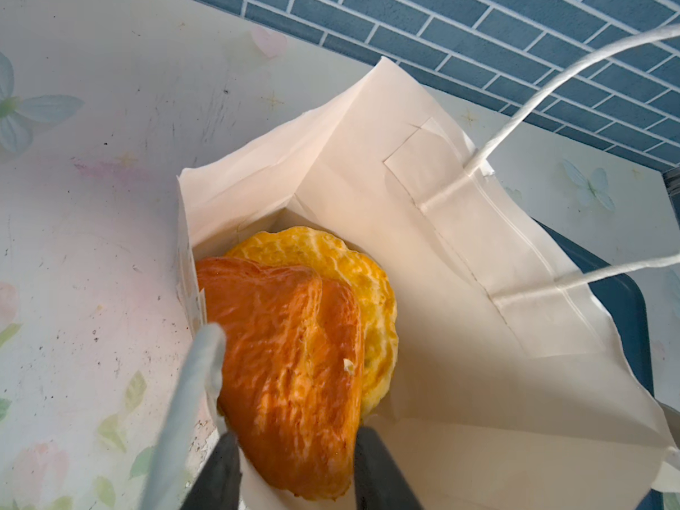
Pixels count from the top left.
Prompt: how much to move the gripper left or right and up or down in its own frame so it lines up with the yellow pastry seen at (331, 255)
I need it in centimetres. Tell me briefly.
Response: You'd move 2.4 cm to the right and 3.4 cm down.

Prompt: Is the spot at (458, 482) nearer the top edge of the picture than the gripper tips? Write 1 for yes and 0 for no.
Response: 0.

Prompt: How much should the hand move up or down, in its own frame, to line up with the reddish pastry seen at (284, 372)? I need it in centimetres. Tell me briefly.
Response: Go 4.9 cm down.

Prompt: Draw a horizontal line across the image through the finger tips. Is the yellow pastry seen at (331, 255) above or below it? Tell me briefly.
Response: The yellow pastry seen at (331, 255) appears above the finger tips in the image.

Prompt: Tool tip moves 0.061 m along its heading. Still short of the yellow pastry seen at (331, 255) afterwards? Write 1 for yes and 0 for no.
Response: 1

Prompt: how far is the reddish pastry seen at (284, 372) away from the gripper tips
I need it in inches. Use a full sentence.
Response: Distance from the claw tips to the reddish pastry seen at (284, 372) is estimated at 3.4 in.

